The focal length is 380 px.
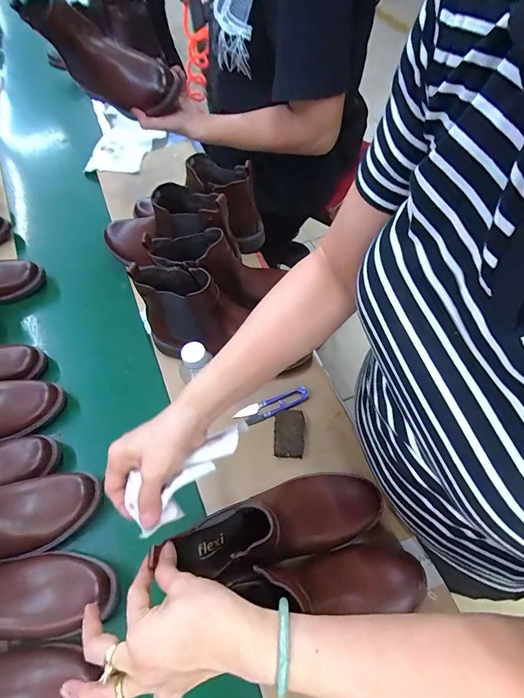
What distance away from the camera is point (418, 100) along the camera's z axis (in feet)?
0.818

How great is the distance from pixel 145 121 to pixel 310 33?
0.303 metres

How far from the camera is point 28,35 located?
39.83 inches

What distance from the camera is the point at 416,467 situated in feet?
1.048

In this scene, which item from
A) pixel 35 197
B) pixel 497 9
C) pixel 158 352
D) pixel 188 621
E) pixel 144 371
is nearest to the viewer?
pixel 497 9

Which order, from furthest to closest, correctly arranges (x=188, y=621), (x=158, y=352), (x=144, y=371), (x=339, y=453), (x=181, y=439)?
(x=144, y=371)
(x=158, y=352)
(x=339, y=453)
(x=181, y=439)
(x=188, y=621)

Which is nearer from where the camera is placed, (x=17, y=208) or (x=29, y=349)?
(x=29, y=349)

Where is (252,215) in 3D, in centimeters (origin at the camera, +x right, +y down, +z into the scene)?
(-1.7, -24.8, 71.4)

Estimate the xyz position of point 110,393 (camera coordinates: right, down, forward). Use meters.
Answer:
(-0.286, 0.084, 0.725)

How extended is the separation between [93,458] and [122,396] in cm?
12.5

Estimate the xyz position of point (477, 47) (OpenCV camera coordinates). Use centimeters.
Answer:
(11.0, -15.4, 19.5)

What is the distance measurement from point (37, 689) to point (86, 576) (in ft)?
0.365

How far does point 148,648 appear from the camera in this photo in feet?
0.901

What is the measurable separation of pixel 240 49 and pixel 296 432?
0.628 metres

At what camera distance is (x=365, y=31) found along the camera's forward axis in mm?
630

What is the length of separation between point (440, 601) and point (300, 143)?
68.2cm

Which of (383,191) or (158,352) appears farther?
(158,352)

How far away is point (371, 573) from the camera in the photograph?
44.1cm

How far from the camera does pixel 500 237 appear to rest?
7.57 inches

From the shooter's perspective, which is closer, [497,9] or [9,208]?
[497,9]

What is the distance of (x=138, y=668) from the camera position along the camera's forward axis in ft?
0.913

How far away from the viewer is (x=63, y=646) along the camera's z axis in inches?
18.08

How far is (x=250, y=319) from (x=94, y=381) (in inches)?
17.15
